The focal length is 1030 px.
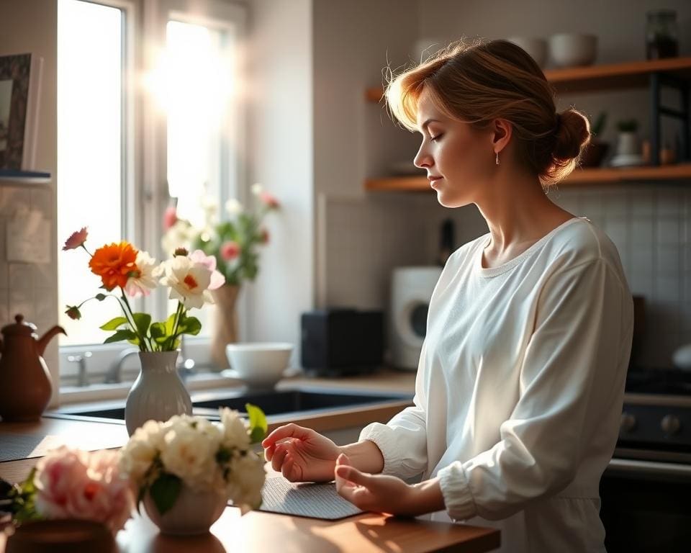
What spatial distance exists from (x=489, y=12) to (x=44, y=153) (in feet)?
6.17

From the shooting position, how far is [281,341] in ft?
12.0

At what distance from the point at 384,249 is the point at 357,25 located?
32.7 inches

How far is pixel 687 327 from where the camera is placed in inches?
136

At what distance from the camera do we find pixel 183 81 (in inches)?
139

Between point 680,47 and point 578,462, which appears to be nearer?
point 578,462

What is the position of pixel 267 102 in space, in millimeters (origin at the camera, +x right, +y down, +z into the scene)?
(-278, -618, 3670)

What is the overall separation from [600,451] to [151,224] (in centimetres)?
215

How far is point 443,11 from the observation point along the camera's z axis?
398 centimetres

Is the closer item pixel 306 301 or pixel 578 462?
pixel 578 462

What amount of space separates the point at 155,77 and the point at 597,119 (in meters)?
1.52

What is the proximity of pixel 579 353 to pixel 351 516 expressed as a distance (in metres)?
0.38

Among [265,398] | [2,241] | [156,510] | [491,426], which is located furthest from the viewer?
[265,398]

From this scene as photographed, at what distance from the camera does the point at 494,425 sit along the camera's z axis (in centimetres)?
155

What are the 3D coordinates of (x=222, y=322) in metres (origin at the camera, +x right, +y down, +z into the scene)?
(-0.42, 0.15, 3.48)

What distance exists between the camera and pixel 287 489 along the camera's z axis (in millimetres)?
1563

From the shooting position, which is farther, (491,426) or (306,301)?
(306,301)

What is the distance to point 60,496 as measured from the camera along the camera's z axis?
1.09 metres

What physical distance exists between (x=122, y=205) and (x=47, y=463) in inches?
90.5

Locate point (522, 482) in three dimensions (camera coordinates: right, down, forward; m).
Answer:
(0.24, 0.28, 1.38)

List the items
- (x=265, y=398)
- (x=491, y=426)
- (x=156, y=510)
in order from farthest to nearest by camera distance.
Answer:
1. (x=265, y=398)
2. (x=491, y=426)
3. (x=156, y=510)

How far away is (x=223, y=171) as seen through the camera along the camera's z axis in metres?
3.70

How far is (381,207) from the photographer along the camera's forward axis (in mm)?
3873
